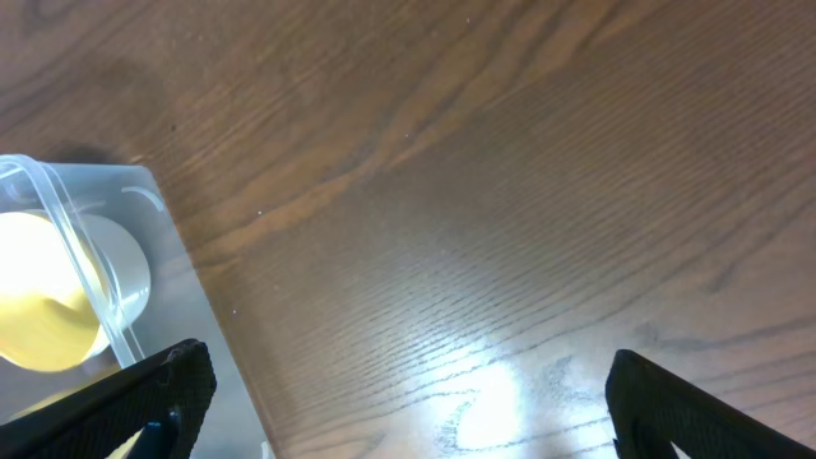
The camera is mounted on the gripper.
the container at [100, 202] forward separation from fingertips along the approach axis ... 0.180 metres
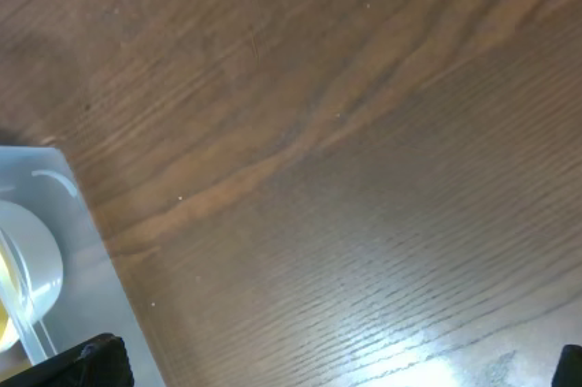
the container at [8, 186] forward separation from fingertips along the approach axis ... 0.182 metres
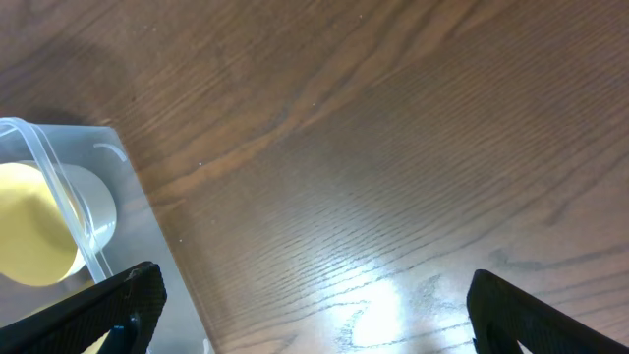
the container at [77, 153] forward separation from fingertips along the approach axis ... 0.186 metres
